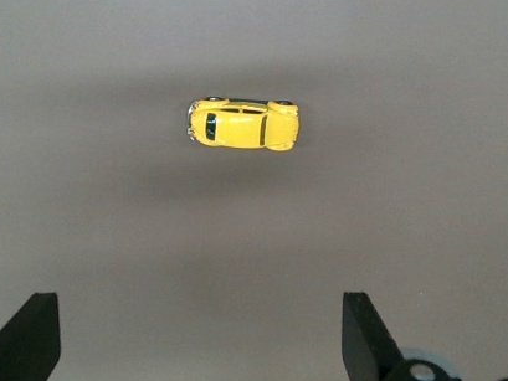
the yellow beetle car forward separation from the gripper tips along the tool axis:
29 centimetres
Aim at the yellow beetle car image vertical direction:
up
